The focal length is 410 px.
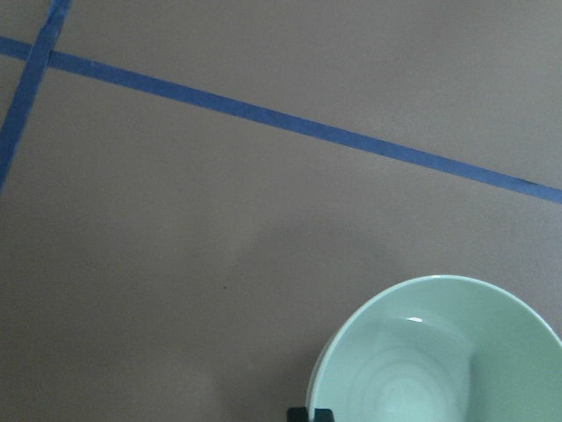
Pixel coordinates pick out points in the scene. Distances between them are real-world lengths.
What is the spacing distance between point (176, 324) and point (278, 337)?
5.2 cm

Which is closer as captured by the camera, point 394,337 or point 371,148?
point 394,337

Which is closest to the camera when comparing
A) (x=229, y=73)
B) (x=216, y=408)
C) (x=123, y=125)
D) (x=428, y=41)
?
(x=216, y=408)

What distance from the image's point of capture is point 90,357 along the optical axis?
18.9cm

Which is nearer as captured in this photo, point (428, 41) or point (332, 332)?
point (332, 332)

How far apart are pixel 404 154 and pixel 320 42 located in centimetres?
8.8

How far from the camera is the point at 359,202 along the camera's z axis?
0.786ft

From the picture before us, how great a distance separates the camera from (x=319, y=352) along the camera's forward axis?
215 millimetres

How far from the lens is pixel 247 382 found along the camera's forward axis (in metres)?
0.203

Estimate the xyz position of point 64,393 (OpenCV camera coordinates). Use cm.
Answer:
(-9.8, 8.1, 18.4)

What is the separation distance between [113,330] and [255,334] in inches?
2.70

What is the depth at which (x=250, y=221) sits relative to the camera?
8.73 inches

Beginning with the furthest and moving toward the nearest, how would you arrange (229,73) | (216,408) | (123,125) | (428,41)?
1. (428,41)
2. (229,73)
3. (123,125)
4. (216,408)

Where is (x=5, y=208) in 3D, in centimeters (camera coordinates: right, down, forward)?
(-13.2, -0.2, 19.5)

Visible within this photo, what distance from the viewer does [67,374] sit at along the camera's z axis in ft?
0.609

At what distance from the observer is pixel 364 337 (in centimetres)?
21.2

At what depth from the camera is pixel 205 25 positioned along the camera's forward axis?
24.2 centimetres

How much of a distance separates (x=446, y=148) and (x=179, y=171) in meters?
0.168

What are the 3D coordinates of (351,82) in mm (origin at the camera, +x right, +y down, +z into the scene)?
(44, -83, 258)

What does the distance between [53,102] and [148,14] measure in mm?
75

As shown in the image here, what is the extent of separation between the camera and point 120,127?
0.711ft

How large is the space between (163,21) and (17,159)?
0.111m

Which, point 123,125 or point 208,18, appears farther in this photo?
point 208,18
